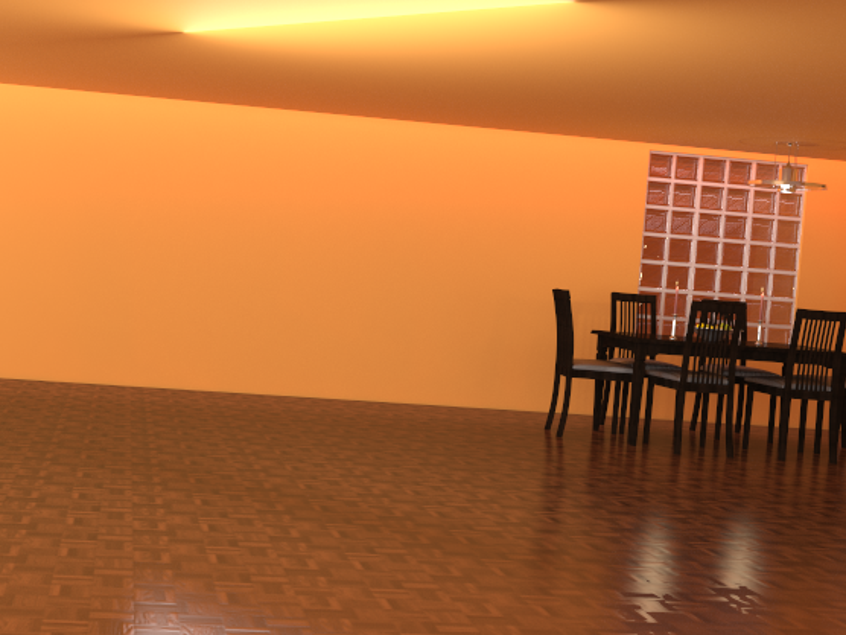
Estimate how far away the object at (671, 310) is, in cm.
745.5
